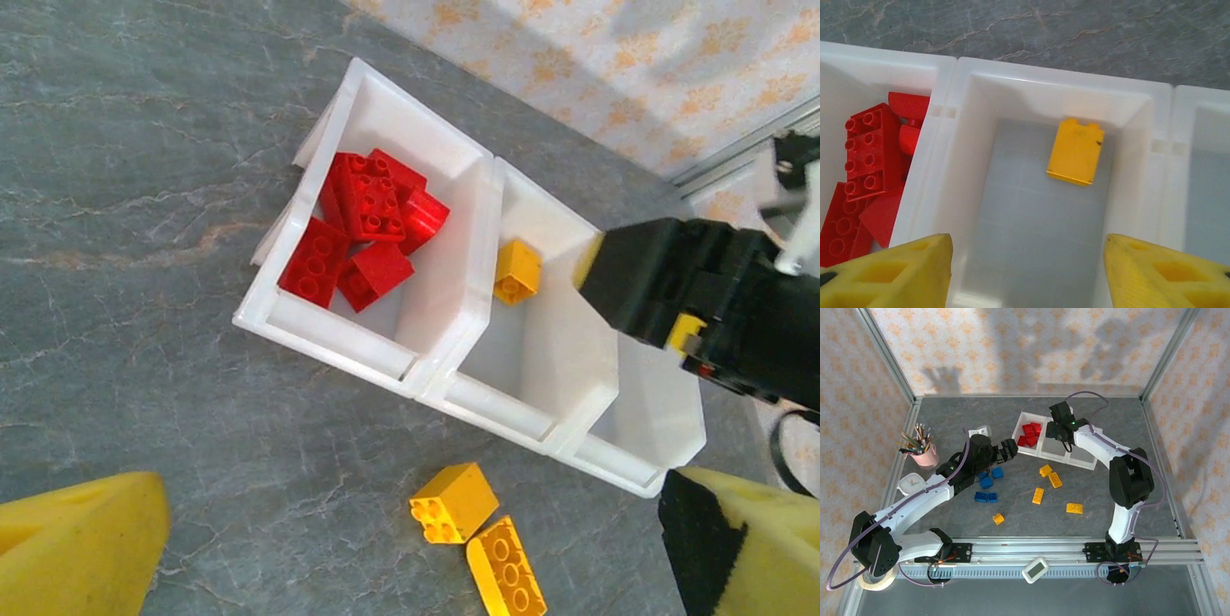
Must the end effector translate rightward to align with the tray @ (497,408)? Answer: Yes.
Along the gripper's forward direction, how far do the fingertips have left to the tray @ (497,408), in m? Tell me briefly. Answer: The axial distance from the jaws to the tray @ (497,408) is 0.205 m.
